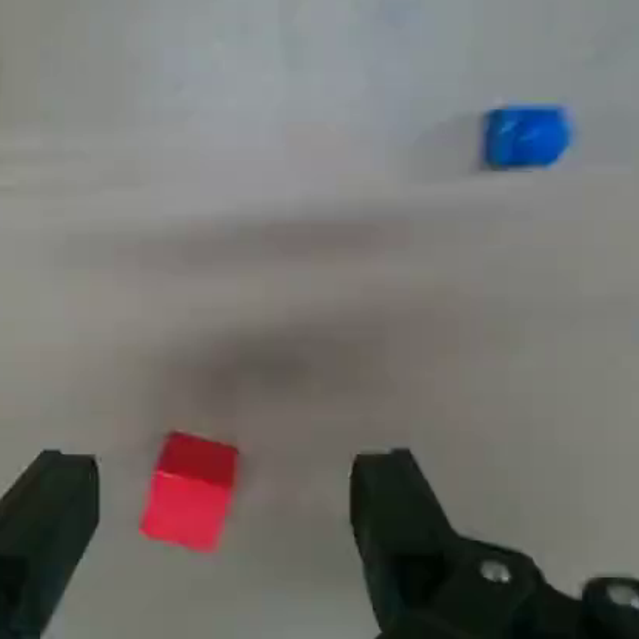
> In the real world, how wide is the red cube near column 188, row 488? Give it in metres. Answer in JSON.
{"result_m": 0.051}
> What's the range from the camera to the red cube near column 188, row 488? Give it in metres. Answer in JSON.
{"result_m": 0.362}
